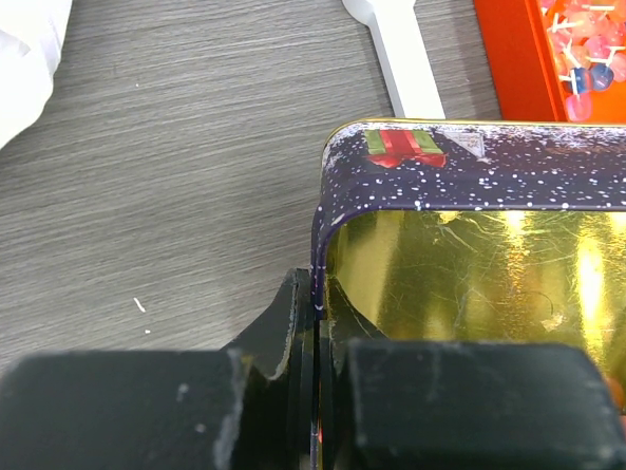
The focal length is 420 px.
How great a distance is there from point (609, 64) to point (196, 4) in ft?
1.119

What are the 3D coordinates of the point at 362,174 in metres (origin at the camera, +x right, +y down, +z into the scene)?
(0.012, -0.015, 0.100)

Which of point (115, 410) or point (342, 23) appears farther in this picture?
point (342, 23)

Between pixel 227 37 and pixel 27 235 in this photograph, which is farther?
pixel 227 37

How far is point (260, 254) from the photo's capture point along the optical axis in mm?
284

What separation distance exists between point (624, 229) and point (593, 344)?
61 millimetres

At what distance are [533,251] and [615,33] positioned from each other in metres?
0.308

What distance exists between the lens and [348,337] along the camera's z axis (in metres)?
0.086

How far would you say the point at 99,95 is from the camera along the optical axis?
0.274 meters

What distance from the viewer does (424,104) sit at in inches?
11.59

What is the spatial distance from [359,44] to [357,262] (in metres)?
0.215

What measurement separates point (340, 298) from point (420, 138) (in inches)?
1.96

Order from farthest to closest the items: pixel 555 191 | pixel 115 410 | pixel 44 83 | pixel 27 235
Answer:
pixel 27 235 → pixel 44 83 → pixel 555 191 → pixel 115 410

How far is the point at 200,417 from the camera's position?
3.1cm

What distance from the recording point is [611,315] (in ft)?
0.589

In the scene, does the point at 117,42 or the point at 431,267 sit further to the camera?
the point at 117,42

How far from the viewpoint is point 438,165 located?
10.1 centimetres

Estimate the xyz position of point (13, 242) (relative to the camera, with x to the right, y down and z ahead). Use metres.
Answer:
(-0.185, 0.005, 0.258)

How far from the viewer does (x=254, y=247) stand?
284 millimetres

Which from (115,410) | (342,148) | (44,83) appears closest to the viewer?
(115,410)

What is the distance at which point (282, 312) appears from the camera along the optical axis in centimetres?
10.3

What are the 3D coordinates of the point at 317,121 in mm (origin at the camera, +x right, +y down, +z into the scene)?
(3, -82, 299)

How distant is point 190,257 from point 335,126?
0.138 meters
